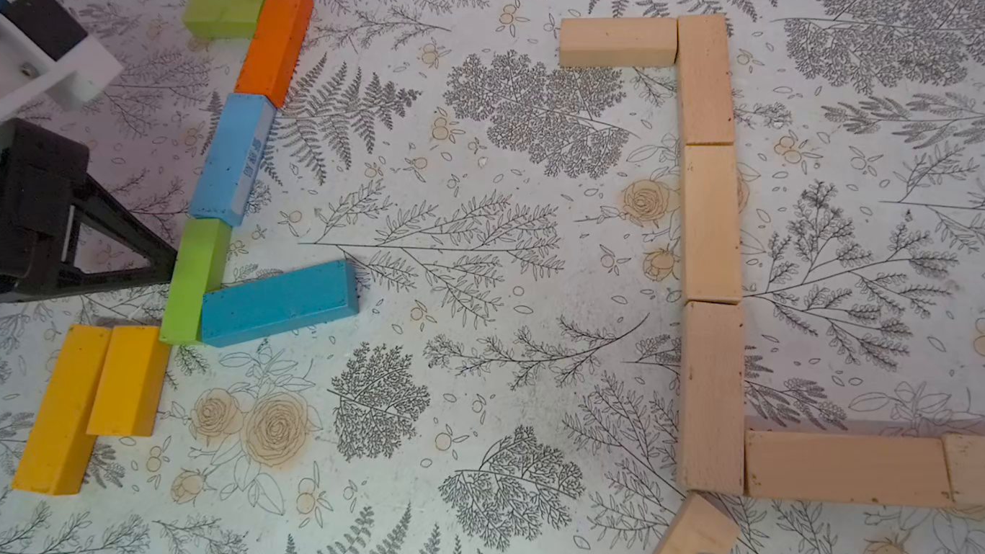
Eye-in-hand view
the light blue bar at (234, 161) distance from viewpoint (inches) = 12.5
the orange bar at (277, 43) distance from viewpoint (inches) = 13.5
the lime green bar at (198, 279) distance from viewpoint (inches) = 11.7
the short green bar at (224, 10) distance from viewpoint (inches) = 14.1
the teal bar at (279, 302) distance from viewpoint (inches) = 11.3
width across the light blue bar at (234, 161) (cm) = 3.3
